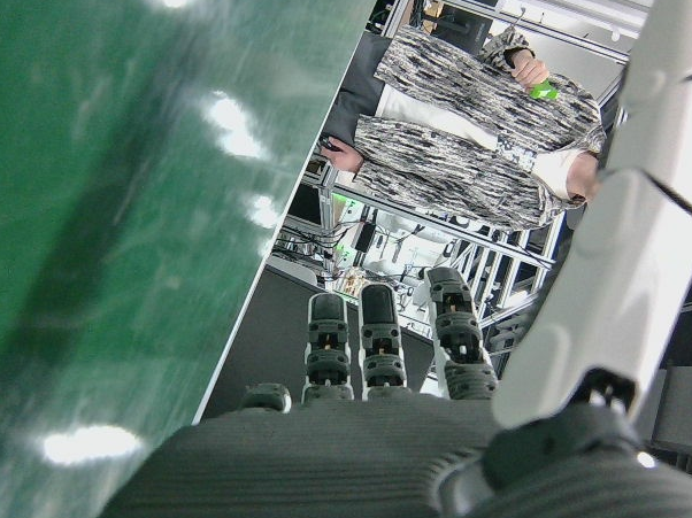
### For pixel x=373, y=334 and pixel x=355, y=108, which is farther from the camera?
pixel x=355, y=108

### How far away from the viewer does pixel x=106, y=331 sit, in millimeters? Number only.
138

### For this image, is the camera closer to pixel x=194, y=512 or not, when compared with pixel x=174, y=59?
yes

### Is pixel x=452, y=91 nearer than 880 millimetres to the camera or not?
no

